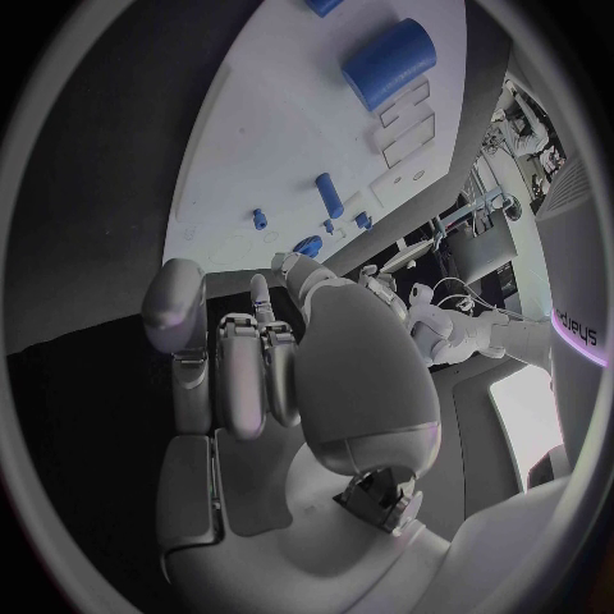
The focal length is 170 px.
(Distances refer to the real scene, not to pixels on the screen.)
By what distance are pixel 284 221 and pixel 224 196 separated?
108mm

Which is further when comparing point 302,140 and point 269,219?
point 269,219

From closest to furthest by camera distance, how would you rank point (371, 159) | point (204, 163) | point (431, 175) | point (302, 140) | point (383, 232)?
point (204, 163) < point (302, 140) < point (371, 159) < point (431, 175) < point (383, 232)

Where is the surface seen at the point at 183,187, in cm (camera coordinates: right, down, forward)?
(-8.9, -7.1, 9.8)

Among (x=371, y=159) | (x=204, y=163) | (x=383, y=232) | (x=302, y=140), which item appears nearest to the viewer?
(x=204, y=163)

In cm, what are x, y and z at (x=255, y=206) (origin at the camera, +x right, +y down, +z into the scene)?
(-4.8, -7.9, 15.6)

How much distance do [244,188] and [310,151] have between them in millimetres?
62

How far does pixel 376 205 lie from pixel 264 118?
262 millimetres

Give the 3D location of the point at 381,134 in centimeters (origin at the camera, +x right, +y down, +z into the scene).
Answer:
(7.9, -13.8, 12.9)

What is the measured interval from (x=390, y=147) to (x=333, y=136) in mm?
62

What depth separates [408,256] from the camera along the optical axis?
1445 millimetres

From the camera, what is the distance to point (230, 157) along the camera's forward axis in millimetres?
99

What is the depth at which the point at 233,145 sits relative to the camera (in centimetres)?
9.1

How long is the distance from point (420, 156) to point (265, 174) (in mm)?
220

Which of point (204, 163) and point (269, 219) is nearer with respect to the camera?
point (204, 163)

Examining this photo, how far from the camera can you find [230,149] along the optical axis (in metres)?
0.093

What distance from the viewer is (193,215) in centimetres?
12.4

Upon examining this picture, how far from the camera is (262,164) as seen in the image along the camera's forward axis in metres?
0.118

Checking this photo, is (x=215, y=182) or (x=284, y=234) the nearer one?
(x=215, y=182)

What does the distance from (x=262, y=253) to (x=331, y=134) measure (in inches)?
7.36

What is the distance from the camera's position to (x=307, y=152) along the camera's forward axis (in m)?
0.126

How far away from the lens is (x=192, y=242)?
0.169 m

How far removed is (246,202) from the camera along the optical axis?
0.477 feet
